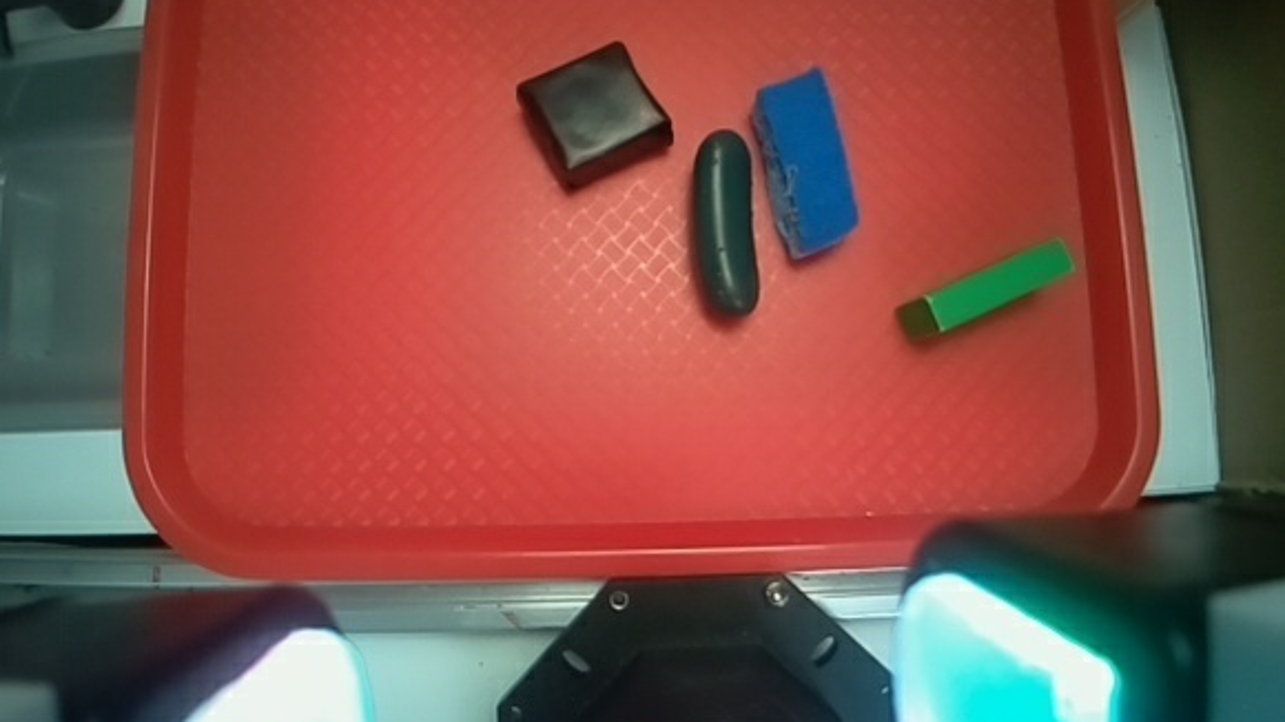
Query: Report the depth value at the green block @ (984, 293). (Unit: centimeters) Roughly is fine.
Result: about 28 centimeters
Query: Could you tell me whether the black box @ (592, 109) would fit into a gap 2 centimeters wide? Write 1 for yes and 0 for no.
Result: 0
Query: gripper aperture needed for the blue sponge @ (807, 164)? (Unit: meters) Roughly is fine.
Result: about 0.03 meters
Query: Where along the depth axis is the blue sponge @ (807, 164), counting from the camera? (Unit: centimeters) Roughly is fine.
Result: about 29 centimeters
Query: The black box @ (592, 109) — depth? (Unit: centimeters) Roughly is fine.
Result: about 29 centimeters
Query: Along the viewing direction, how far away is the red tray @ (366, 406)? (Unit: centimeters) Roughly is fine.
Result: about 29 centimeters
